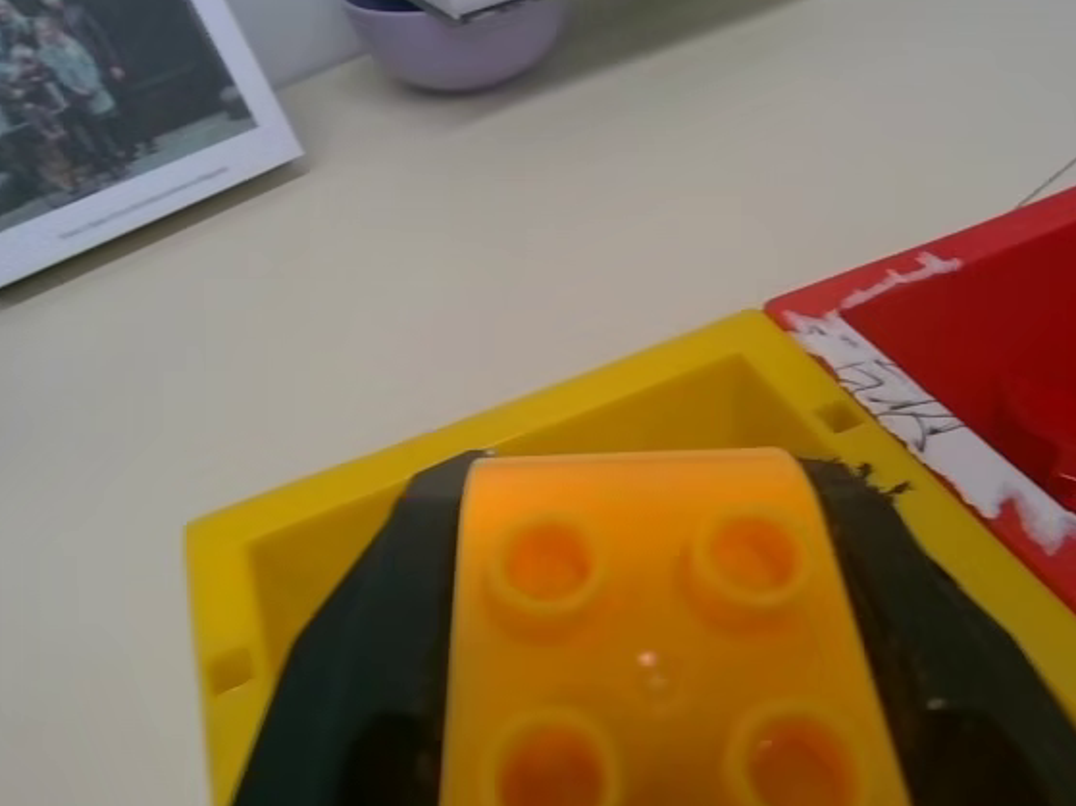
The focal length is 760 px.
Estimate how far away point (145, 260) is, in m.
0.360
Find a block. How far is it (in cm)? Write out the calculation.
Pixel: (665, 699)
Edges: (451, 655), (865, 655)
Size in the image = 865 − 451 = 414 px
Real size ≈ 3.6 cm
Depth = focal length × real size ÷ size in the image = 760 × 3.6 ÷ 414 = 6.6 cm
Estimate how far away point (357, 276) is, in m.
0.327
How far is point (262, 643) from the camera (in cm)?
11.8
